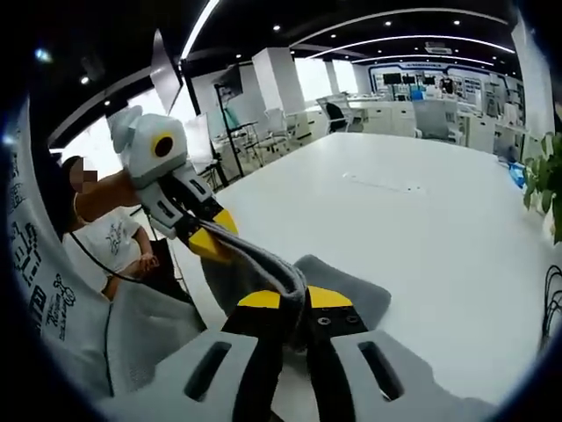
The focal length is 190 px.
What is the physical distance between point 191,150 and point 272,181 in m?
0.586

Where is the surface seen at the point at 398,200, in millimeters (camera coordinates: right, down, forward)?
(292, -13, 439)

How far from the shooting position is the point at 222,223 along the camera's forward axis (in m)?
0.190

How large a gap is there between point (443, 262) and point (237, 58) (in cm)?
561.1

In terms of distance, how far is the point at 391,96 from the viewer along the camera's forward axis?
14.122 ft

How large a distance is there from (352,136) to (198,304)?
3.680 feet

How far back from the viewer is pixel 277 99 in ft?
13.146

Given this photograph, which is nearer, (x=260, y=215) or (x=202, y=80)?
(x=260, y=215)

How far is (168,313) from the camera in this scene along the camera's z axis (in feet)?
0.800

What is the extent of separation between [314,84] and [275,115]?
8.976 ft

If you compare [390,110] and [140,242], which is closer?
[140,242]

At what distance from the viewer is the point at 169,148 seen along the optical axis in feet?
0.535

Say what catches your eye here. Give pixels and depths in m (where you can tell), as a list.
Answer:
- table [422, 237]: 0.314 m
- towel [263, 268]
- seated person [110, 246]

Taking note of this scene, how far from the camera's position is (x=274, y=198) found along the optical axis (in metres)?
0.619

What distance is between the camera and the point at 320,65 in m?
4.812

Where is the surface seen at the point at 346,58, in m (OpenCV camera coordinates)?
(2.162, -5.615, 5.167)

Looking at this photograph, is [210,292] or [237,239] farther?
[210,292]

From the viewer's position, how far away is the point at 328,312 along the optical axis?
0.250ft
